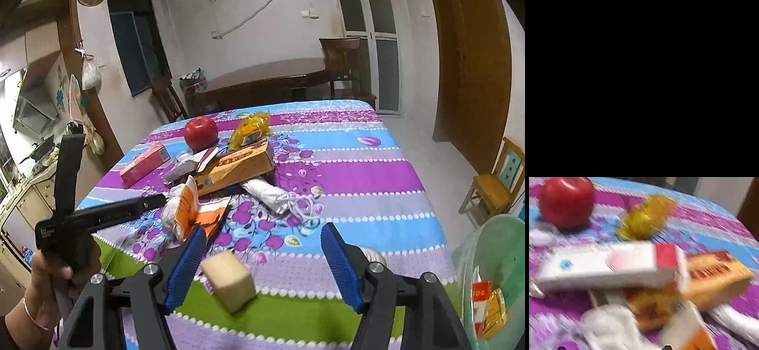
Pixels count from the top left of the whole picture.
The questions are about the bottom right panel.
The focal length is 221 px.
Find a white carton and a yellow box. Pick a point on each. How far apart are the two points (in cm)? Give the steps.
White carton: at (608, 269), depth ≈ 17.8 cm
Yellow box: at (715, 276), depth ≈ 19.1 cm
Gap across the image ≈ 10.0 cm
Depth gap = 19.1 − 17.8 = 1.3 cm
Distance = √(gap across the image² + depth gap²) = √(10.0² + 1.3²) = 10.1 cm
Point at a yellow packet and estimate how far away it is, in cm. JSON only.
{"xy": [647, 218], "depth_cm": 27.5}
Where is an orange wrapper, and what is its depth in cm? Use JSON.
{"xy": [705, 348], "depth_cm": 13.2}
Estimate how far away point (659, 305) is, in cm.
17.2
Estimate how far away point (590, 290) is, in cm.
18.6
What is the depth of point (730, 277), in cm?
18.9
